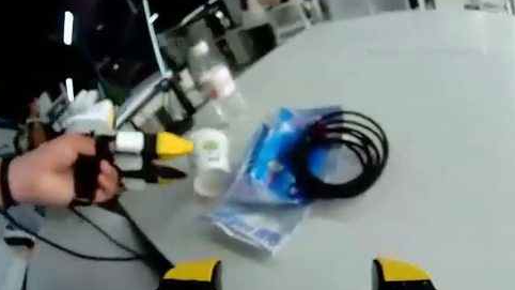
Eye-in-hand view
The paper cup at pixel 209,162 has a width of 0.047 m.
